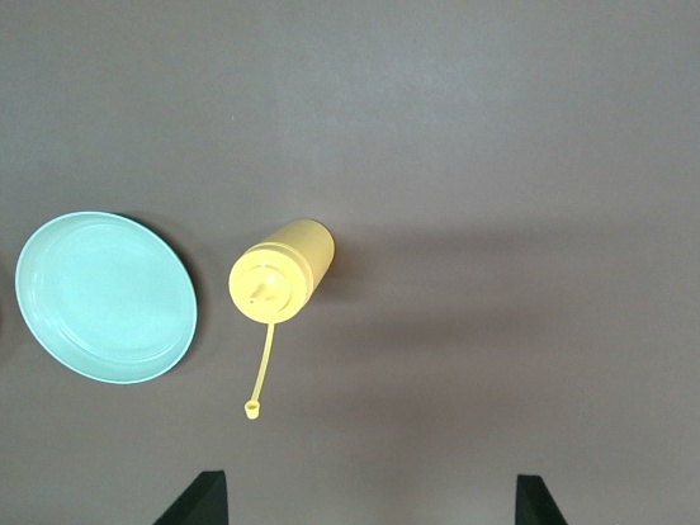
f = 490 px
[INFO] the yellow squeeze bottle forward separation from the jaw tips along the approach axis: 22.3 cm
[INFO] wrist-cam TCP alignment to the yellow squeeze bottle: 8.8 cm left; 5.8 cm up
